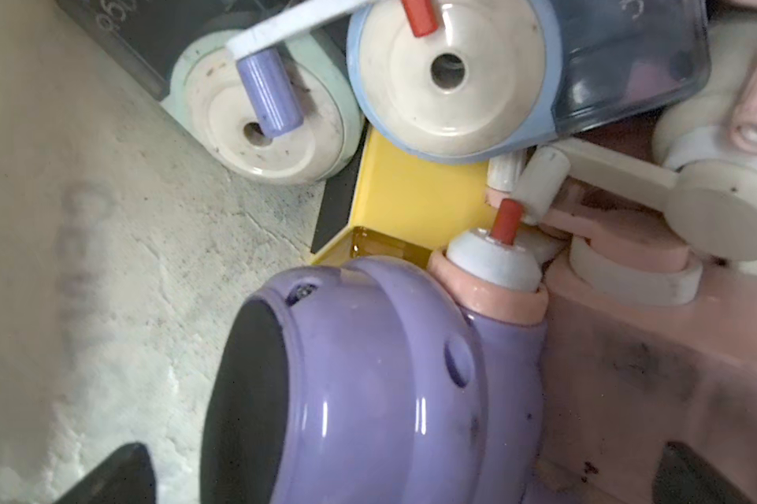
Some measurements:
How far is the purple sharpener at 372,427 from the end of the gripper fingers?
13 mm
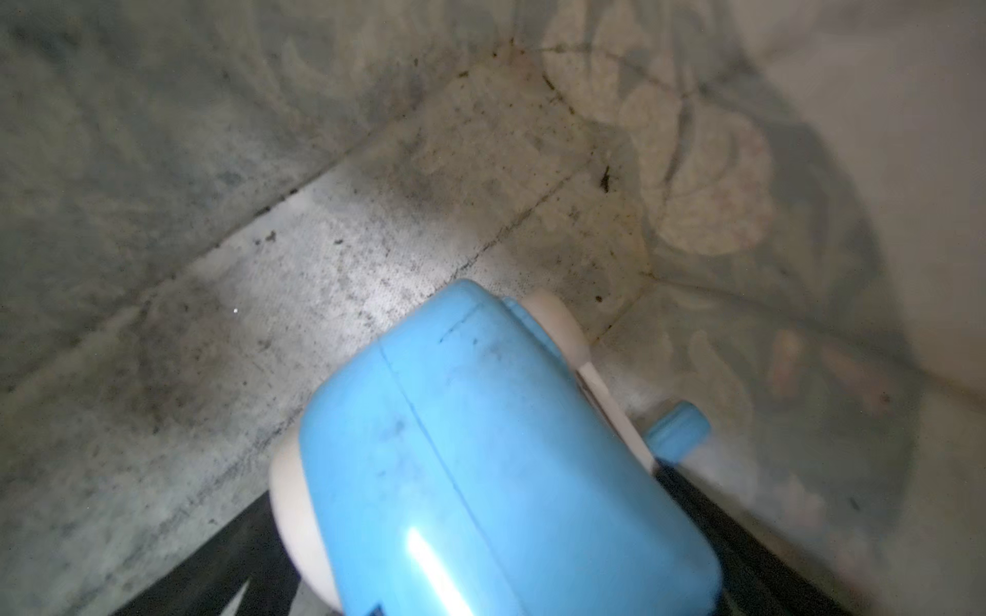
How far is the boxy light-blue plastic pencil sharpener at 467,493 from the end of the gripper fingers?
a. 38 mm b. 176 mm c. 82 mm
a. 38 mm
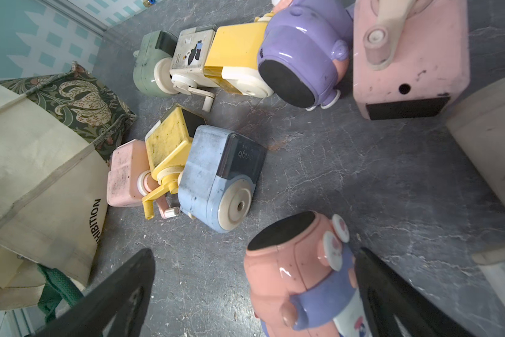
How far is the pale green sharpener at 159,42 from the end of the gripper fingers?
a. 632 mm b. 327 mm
b. 327 mm
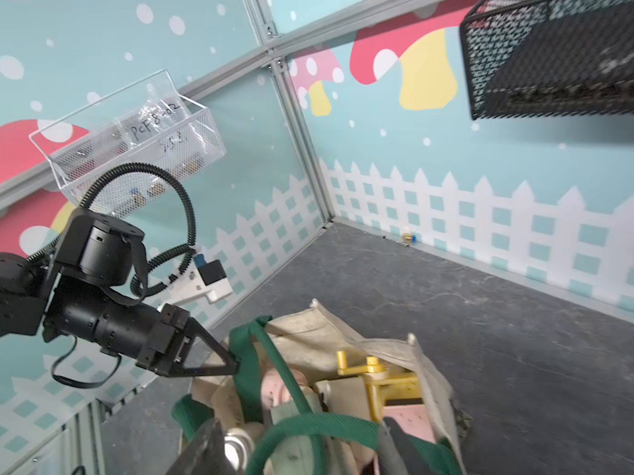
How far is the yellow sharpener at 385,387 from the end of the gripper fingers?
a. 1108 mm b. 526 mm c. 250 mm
c. 250 mm
